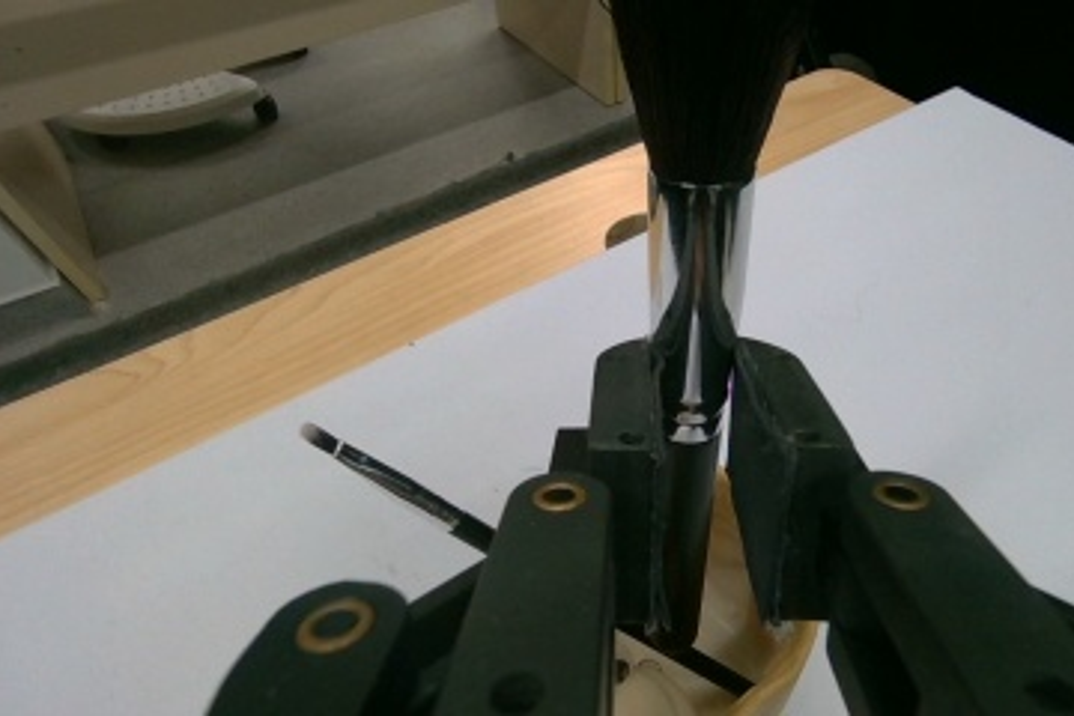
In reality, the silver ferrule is 12 millimetres wide.
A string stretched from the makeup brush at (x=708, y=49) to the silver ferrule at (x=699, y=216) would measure 19 millimetres.
